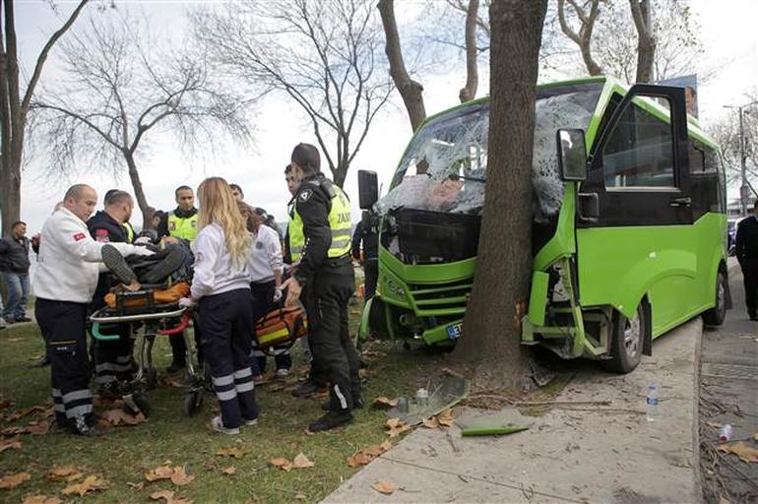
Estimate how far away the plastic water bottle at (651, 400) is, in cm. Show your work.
Edges: (653, 382), (651, 421)
Real size ≈ 30.6 cm
Size in the image = √((653 - 651)² + (421 - 382)²) = 39 px
Focal length ≈ 580 px
Depth = focal length · real size / size in the image = 580 · 30.6 / 39 = 455.1 cm
